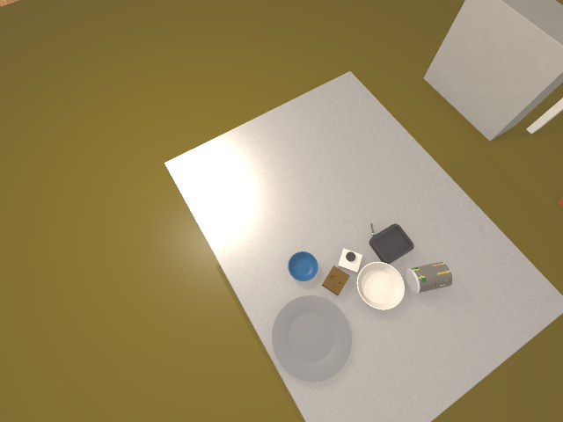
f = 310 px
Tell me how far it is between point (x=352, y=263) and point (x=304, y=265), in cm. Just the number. 14.9
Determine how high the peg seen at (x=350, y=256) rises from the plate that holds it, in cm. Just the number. 0.6
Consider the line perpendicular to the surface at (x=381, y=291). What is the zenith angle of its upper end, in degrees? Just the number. 0
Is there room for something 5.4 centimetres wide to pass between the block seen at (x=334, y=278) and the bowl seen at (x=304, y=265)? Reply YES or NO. NO
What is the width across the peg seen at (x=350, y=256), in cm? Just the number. 3.0
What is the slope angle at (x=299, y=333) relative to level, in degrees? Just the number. 0
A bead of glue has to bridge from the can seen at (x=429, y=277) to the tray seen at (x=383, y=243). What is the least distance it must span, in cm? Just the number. 4.2
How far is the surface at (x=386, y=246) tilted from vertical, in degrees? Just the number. 90
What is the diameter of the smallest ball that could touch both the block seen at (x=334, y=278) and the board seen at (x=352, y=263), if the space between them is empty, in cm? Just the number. 1.0
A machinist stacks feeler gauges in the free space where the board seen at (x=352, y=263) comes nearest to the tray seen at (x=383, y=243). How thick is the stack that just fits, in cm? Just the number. 4.4
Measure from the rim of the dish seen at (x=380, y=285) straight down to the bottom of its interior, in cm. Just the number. 2.7
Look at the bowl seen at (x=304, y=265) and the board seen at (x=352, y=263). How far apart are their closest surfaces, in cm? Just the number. 6.4
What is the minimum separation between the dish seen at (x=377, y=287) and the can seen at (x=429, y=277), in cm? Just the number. 2.1
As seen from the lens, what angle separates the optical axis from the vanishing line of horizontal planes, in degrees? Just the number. 68
